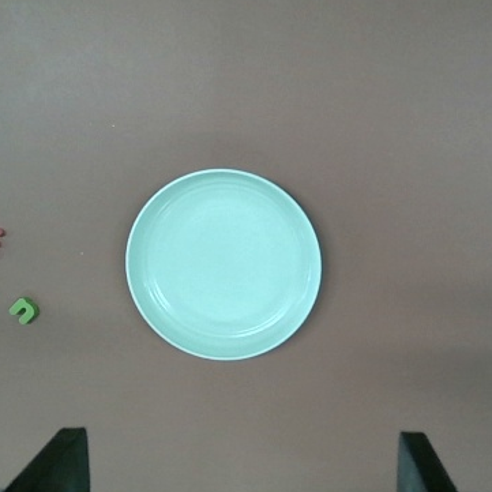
> For alignment with the blue plate at (222, 259), how should the TCP move across and up or down in its own frame?
[a] right by 0.048 m and up by 0.006 m
[b] left by 0.048 m and up by 0.006 m
b
> Robot, how far forward along the gripper's pointing direction is the blue plate at (222, 259) from your fingertips?
[a] 0.151 m
[b] 0.391 m
[c] 0.243 m
b
